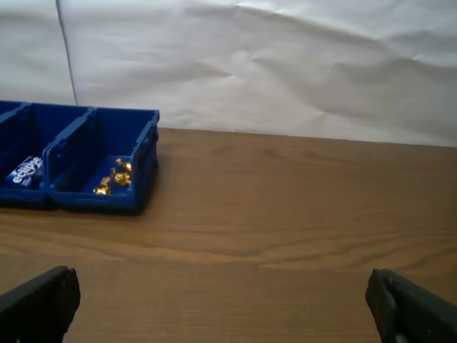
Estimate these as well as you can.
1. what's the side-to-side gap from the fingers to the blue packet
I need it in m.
Left by 0.26m.
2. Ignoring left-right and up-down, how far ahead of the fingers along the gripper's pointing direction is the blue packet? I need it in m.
Approx. 0.26m.
